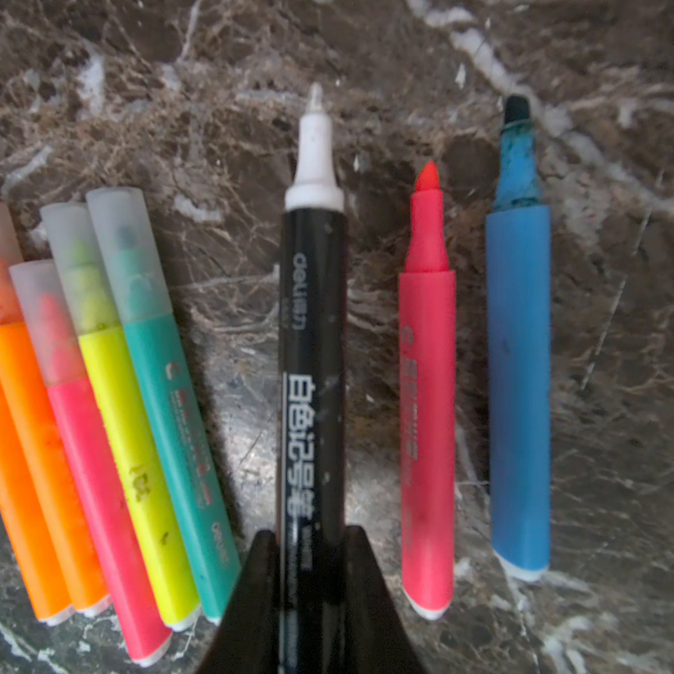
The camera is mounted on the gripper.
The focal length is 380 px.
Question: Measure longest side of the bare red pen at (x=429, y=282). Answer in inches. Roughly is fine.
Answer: 5

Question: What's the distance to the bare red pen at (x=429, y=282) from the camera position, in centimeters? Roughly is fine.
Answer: 10

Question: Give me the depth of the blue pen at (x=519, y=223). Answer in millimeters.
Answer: 93

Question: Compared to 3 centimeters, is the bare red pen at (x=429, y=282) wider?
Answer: No.

